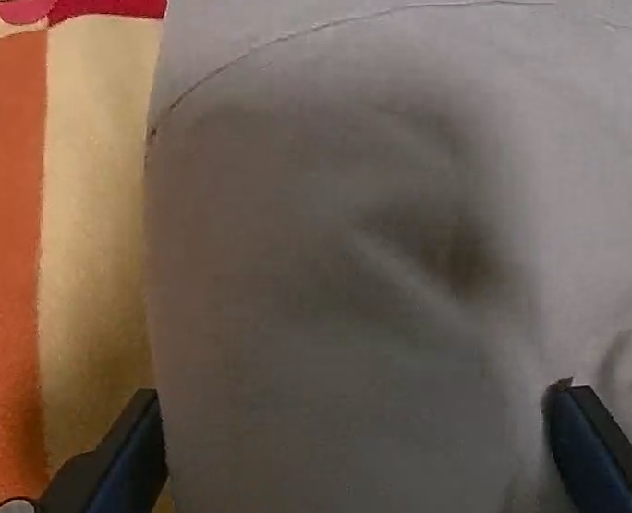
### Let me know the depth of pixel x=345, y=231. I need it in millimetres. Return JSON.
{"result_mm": 108}

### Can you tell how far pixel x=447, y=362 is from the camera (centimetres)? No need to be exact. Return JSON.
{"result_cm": 10}

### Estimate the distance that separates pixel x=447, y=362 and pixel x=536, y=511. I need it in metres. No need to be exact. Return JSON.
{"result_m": 0.03}

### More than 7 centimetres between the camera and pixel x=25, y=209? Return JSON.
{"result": true}

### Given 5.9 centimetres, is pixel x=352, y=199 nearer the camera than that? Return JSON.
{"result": false}

